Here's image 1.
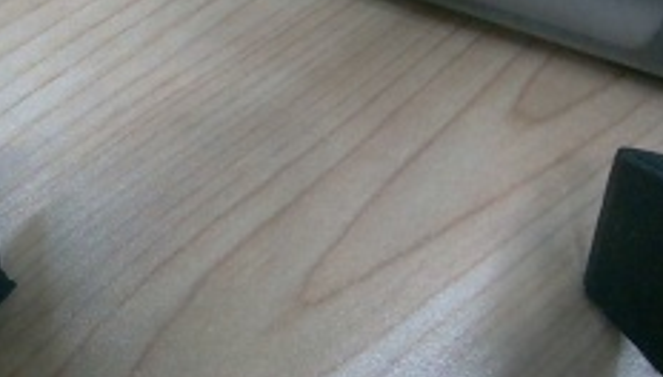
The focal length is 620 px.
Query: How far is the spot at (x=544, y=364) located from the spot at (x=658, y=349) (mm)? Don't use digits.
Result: Nineteen millimetres.
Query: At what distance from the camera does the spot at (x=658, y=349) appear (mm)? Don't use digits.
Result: Eighty-four millimetres.
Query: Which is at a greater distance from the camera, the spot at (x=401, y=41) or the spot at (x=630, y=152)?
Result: The spot at (x=401, y=41).
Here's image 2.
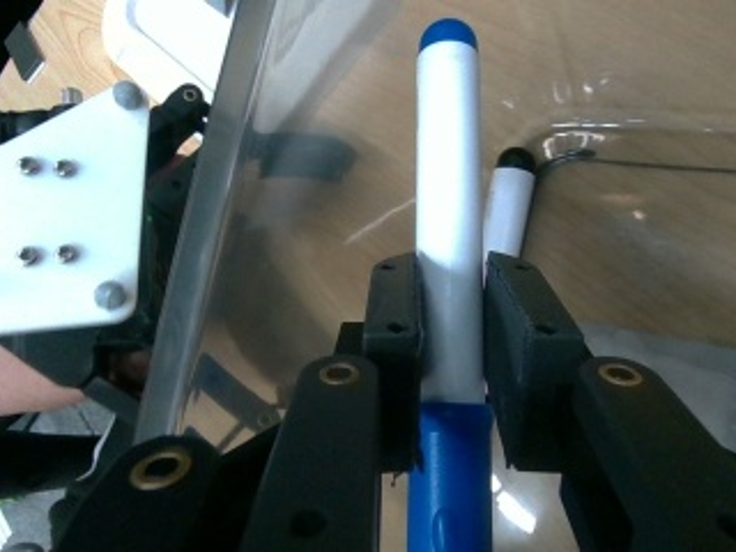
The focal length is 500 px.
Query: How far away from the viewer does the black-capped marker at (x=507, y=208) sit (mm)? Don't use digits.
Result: One hundred seventy-six millimetres.
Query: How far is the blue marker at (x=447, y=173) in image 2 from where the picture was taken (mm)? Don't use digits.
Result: One hundred seven millimetres.
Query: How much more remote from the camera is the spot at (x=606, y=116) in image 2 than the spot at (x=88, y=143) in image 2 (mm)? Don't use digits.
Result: Fifty-six millimetres.
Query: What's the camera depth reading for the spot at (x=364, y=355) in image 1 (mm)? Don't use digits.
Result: Ninety-six millimetres.
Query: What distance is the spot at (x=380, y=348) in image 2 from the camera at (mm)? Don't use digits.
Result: Seventy-four millimetres.
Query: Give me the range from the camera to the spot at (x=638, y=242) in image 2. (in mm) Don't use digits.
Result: One hundred seventy-two millimetres.
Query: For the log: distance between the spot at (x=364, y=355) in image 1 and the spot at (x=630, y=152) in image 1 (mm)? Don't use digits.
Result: Forty-six millimetres.
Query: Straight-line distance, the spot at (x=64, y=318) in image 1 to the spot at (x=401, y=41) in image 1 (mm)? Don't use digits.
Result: Seventy-seven millimetres.
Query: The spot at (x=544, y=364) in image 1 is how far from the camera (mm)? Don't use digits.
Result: One hundred millimetres.
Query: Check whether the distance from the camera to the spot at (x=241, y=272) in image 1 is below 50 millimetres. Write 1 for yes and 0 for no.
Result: 0
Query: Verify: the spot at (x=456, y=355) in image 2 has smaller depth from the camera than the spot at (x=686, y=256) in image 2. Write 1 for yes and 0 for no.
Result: 1
